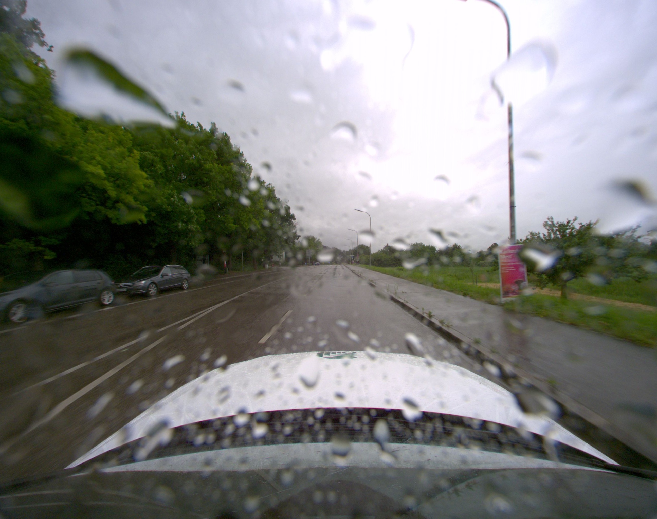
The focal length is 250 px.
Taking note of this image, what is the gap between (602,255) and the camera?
14708 mm

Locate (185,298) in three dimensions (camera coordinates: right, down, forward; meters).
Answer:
(-6.17, 1.67, 10.28)

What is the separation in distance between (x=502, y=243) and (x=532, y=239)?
14883 mm

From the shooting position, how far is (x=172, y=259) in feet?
72.7

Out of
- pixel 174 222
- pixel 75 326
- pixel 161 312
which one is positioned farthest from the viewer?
pixel 174 222

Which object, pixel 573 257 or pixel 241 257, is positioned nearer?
pixel 573 257

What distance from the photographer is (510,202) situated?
22.4 ft

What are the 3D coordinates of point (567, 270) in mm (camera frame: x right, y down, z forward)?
(17498, 896, 18374)

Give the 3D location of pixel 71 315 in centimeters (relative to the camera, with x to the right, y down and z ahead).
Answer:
(-771, 167, 723)

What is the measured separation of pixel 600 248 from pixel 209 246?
37.8 metres

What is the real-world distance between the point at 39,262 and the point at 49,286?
1126cm

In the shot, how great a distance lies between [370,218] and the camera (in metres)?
36.9

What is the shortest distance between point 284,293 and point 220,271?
76.5ft

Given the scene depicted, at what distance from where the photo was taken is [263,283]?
17.0 meters

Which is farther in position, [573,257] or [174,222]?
[573,257]

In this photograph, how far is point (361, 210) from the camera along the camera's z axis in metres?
36.7

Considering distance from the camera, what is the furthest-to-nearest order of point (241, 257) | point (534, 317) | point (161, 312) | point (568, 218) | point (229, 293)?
1. point (241, 257)
2. point (568, 218)
3. point (229, 293)
4. point (161, 312)
5. point (534, 317)

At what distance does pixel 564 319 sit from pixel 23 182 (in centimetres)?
1887

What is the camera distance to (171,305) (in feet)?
28.5

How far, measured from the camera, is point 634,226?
15525mm

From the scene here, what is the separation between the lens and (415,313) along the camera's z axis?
6801 millimetres

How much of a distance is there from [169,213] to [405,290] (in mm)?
15268

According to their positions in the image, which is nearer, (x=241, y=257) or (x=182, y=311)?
(x=182, y=311)
